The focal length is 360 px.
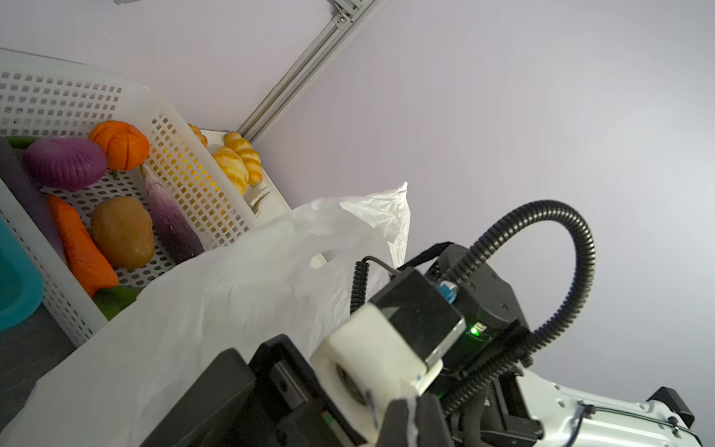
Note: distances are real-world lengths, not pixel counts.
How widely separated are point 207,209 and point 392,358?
53.5 cm

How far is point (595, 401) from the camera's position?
28.7 cm

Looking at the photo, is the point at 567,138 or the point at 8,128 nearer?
the point at 8,128

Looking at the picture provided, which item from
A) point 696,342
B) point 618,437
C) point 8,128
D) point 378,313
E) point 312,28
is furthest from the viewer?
point 312,28

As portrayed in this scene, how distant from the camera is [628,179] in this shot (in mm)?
572

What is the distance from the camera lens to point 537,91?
621 mm

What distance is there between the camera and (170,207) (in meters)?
0.57

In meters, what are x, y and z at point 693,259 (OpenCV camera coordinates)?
(0.575, 0.058, 0.540)

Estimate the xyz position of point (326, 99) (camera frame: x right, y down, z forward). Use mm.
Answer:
(-62, -258, 802)

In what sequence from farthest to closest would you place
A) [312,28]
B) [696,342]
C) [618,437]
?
[312,28], [696,342], [618,437]

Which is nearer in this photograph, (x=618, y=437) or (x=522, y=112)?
(x=618, y=437)

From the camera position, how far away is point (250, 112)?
853 mm

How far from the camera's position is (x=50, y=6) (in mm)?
476

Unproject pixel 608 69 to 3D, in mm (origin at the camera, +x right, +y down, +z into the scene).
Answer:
(440, -253, 569)

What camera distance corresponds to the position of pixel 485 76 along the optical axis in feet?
2.16

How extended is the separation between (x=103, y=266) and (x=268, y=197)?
392 mm

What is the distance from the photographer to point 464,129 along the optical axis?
68.5 cm

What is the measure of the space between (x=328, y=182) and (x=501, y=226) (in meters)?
0.67

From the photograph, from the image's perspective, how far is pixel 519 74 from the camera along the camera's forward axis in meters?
0.63

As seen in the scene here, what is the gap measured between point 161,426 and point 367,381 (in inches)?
3.32

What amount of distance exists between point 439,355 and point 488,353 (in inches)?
4.34

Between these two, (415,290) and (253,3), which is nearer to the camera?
(415,290)

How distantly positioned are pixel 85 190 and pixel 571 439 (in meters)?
0.62
